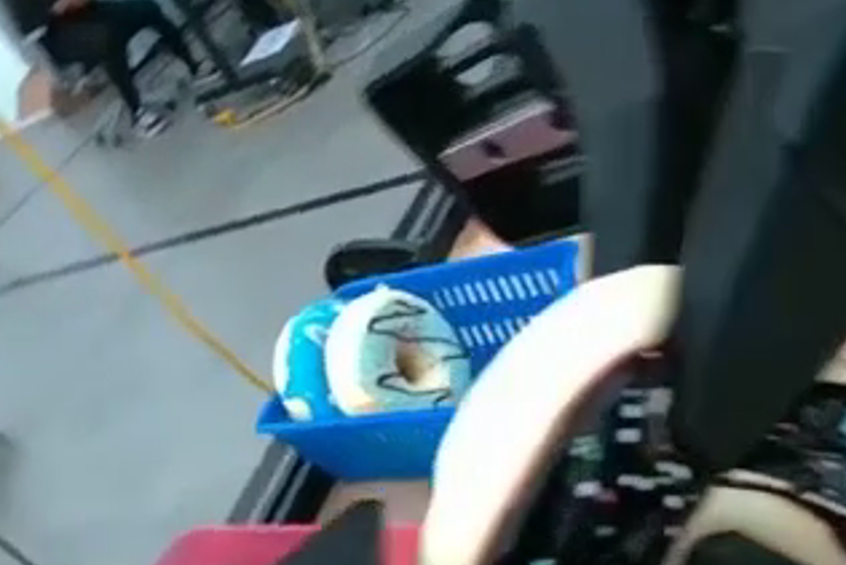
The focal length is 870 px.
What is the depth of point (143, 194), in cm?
422.0
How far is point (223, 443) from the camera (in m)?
2.226
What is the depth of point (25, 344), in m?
3.436
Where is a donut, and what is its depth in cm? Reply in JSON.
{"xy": [394, 352], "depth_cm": 41.8}
